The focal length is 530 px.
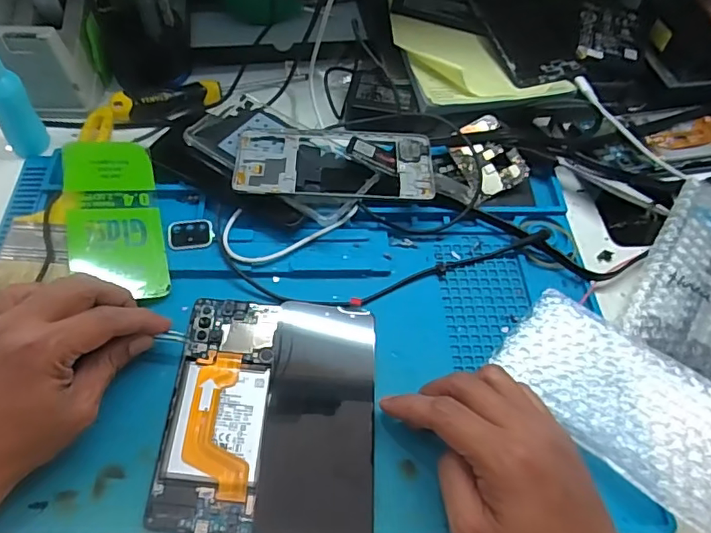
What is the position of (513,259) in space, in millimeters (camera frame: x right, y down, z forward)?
(125, -6, 445)

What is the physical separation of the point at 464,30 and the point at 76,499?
51.2cm

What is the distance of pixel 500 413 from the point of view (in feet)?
1.018

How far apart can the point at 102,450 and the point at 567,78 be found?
49.5 centimetres

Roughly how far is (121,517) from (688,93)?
1.975 ft

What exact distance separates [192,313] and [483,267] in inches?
9.12

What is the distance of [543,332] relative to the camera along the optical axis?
39.8 centimetres

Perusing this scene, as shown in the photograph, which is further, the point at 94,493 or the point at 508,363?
the point at 508,363

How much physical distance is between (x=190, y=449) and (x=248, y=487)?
0.044m

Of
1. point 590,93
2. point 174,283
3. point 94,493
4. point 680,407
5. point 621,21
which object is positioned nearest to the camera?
point 94,493

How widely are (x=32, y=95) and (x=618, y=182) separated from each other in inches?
20.45

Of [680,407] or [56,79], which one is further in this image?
[56,79]

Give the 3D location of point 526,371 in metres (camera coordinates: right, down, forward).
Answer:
(0.116, 0.072, 0.383)

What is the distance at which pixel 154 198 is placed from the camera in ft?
1.423

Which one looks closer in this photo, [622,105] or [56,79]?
[56,79]

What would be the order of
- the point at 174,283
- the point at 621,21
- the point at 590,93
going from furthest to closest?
the point at 621,21, the point at 590,93, the point at 174,283

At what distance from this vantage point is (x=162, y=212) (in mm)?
427

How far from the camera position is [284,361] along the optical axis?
2.634ft

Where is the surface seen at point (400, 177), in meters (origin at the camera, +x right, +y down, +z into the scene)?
(0.036, -0.073, 0.445)

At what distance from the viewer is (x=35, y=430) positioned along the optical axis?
0.933 ft

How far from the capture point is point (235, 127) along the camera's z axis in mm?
467

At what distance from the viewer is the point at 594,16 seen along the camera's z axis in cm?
56.2

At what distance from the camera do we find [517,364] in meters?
0.385
